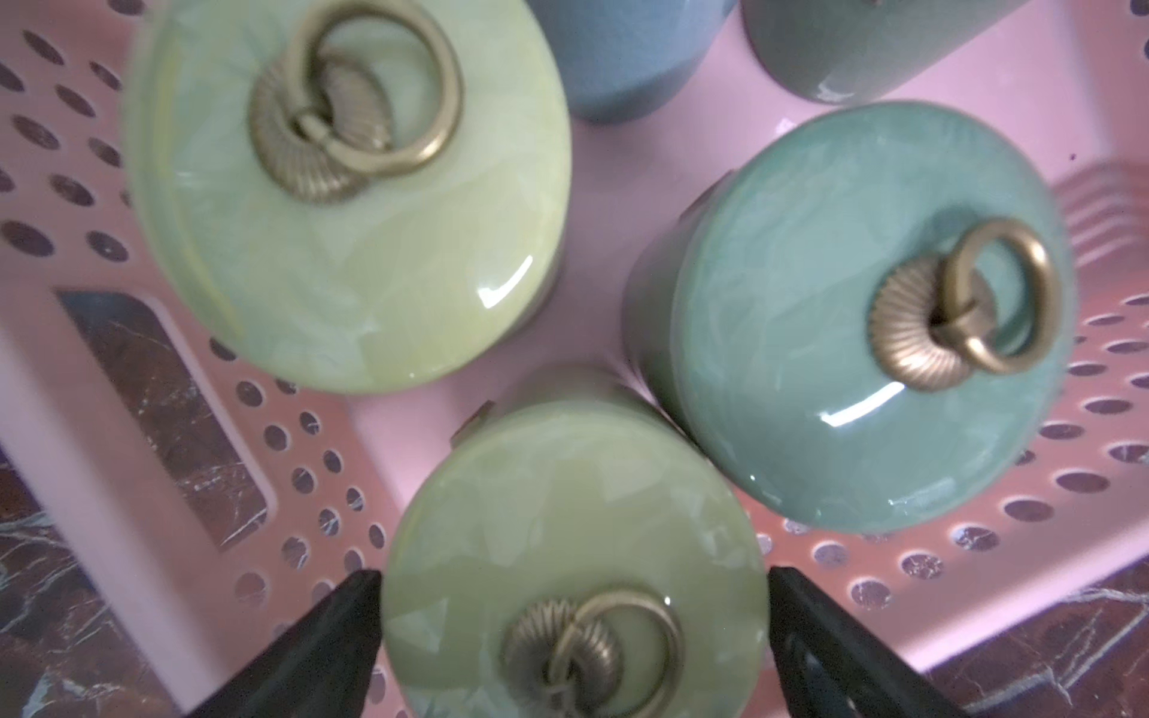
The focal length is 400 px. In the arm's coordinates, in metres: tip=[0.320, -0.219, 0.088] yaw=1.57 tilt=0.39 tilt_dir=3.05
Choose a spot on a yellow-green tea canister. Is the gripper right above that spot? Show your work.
Yellow-green tea canister: at (561, 498)
Spot straight below the gripper: (574, 584)
Offset right in the image ≈ -0.003 m
Offset up in the image ≈ 0.028 m
Image right, in the arm's axes = (cos(yaw), sin(yaw)) = (cos(1.57), sin(1.57)) = (0.001, 1.000)
Image up, in the arm's axes = (-sin(yaw), cos(yaw)) = (-1.000, 0.001)
Move = offset right × image right + offset up × image up = -0.003 × (0.001, 1.000) + 0.028 × (-1.000, 0.001) = (-0.028, -0.003) m
Target = tip + move = (0.320, -0.219) + (-0.028, -0.003) = (0.292, -0.222) m
Length of the move = √((-0.028)² + (-0.003)²) = 0.028 m
Lined up (within 0.02 m)? 0.028 ≥ 0.02, so no
